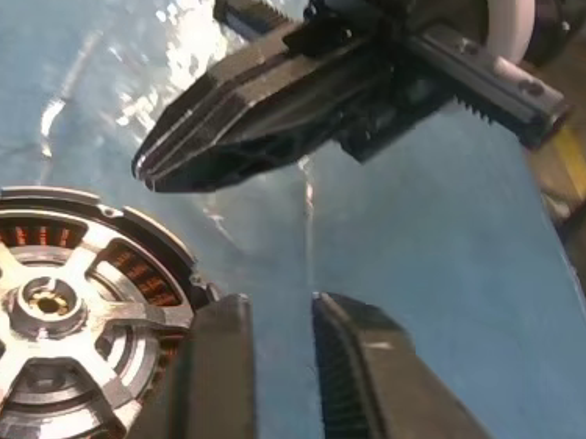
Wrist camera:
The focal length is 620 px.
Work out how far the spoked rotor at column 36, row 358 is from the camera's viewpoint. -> approx. 0.136 m
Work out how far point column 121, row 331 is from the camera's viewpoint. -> approx. 0.151 m
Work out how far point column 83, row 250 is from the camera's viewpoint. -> approx. 0.162 m
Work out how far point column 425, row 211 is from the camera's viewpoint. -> approx. 0.293 m
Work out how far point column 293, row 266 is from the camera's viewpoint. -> approx. 0.238 m
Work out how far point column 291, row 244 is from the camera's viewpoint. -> approx. 0.246 m
